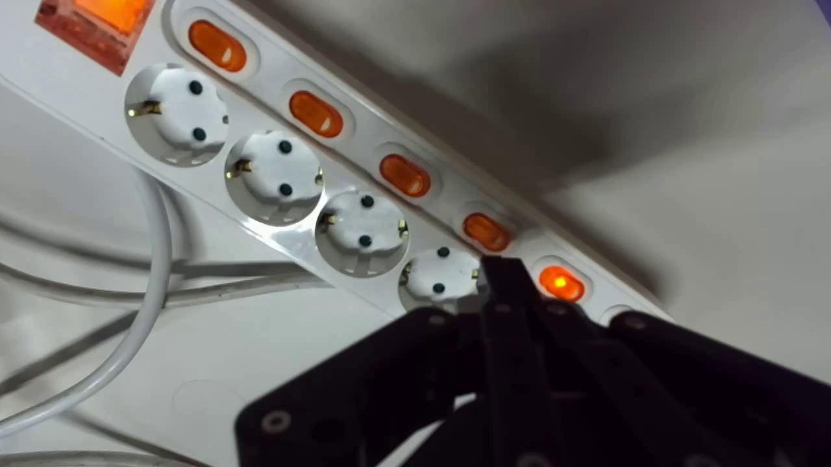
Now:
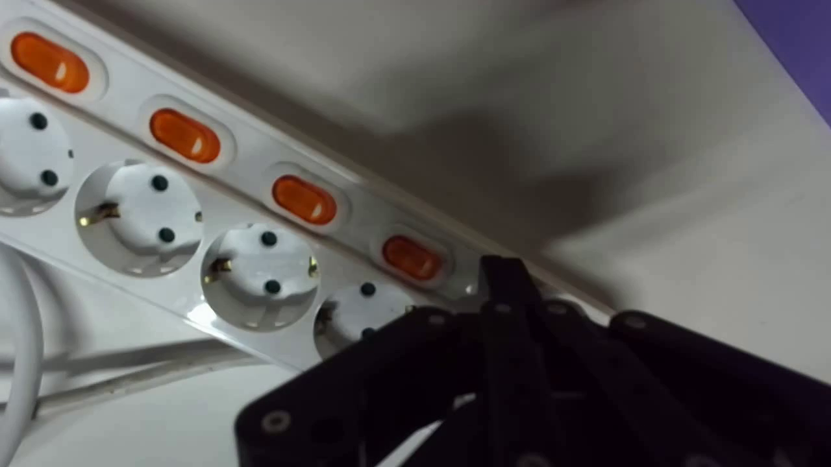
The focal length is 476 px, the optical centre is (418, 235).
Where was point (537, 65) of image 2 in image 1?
[614, 54]
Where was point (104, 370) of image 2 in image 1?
[213, 277]
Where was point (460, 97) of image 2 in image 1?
[538, 78]
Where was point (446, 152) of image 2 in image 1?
[518, 127]
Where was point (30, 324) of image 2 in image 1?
[165, 235]
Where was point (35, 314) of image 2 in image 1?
[168, 227]
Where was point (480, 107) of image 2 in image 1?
[554, 89]
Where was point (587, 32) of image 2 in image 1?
[667, 26]
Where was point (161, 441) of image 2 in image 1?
[251, 339]
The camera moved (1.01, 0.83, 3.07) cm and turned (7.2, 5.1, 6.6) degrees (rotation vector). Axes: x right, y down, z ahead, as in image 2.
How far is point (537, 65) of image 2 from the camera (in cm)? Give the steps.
Same point in image 1: (614, 54)
Lens distortion: small
Without the rotation = (614, 54) rotated by (-7.2, -5.1, -6.6) degrees = (542, 107)
Parallax in y = 107 - 65 = 42 px
Pixels from centre = 107 - 235 = -128 px
Depth = (focal length · move down - pixels from centre · move ahead) / parallax = (476 · 0.83 - (-128) · 3.07) / 42 = (395.08 - (-392.96)) / 42 = 788.04 / 42 = 18.8 cm
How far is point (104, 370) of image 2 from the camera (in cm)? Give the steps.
Same point in image 1: (213, 277)
Lens distortion: small
Without the rotation = (213, 277) rotated by (-7.2, -5.1, -6.6) degrees = (165, 369)
Parallax in x = 165 - 104 = 61 px
Pixels from centre = 165 - 418 = -253 px
Depth = (focal length · move right - pixels from centre · move ahead) / parallax = (476 · 1.01 - (-253) · 3.07) / 61 = (480.76 - (-776.71)) / 61 = 1257.47 / 61 = 20.6 cm
